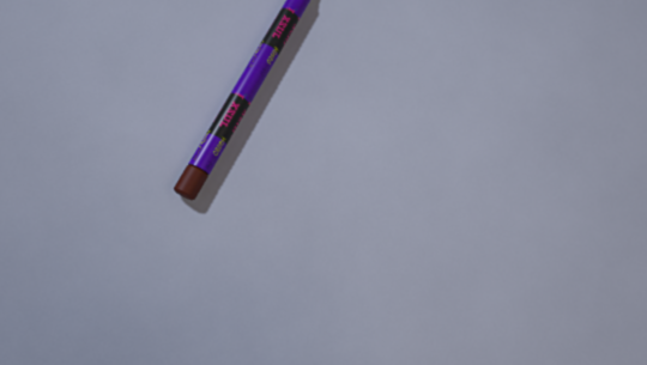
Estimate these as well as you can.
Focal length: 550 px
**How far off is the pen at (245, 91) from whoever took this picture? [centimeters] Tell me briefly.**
26.3 cm from the camera.

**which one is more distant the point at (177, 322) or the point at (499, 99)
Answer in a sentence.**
The point at (499, 99) is deeper.

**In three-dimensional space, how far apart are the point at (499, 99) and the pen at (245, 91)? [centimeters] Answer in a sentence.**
The distance is about 13.5 cm.

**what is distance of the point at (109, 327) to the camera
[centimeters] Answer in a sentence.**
The depth is 24.1 cm.

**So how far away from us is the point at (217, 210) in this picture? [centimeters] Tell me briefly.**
Around 25.8 cm.

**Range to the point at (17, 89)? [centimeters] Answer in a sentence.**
It's 26.1 cm away.

